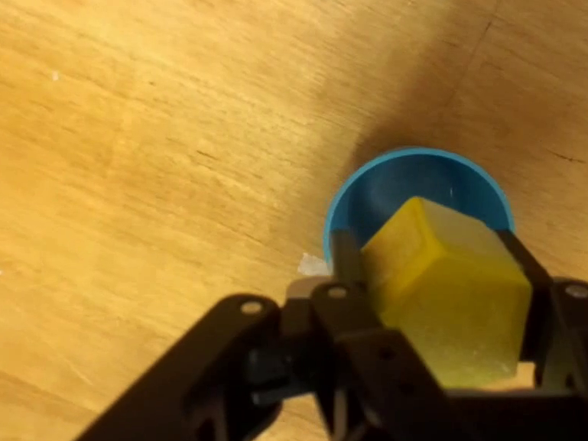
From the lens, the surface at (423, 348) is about 0.134 meters away.
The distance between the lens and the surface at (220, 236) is 0.343 meters.
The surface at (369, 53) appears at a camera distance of 0.300 meters.
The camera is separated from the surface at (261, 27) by 0.306 meters.
